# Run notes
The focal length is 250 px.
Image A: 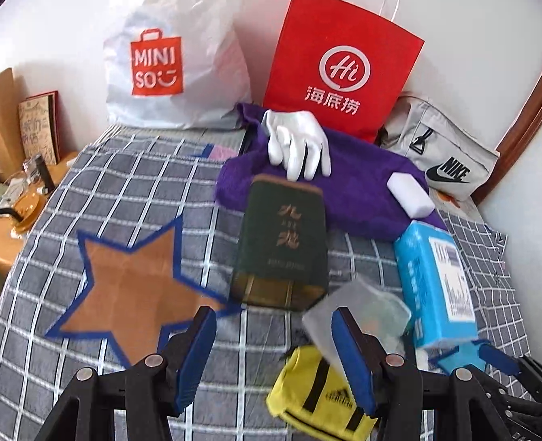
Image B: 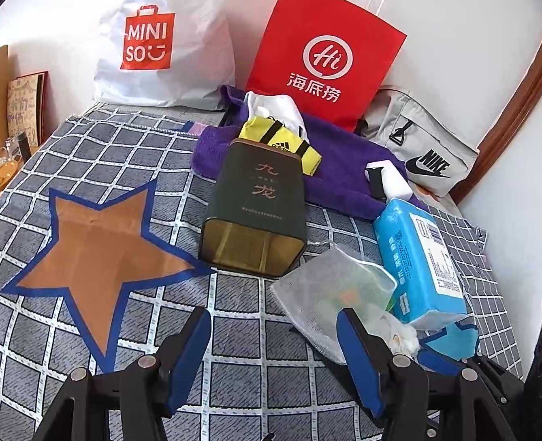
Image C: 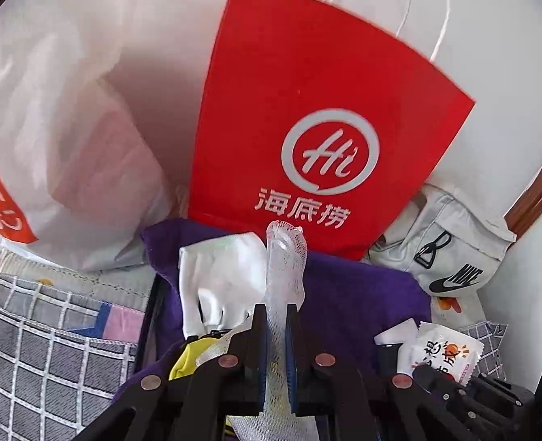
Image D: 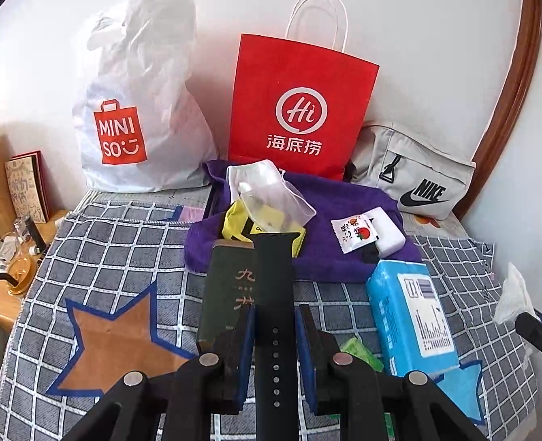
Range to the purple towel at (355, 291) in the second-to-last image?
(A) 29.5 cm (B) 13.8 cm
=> (A)
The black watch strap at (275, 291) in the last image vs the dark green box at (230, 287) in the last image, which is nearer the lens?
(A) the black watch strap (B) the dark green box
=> (A)
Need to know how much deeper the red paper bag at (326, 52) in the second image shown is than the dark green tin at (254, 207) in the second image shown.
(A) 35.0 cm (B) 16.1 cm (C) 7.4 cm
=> (B)
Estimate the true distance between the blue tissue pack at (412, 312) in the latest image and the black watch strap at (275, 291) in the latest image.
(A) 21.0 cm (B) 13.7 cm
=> (A)
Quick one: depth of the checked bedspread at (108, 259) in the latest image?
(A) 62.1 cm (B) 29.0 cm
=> (B)
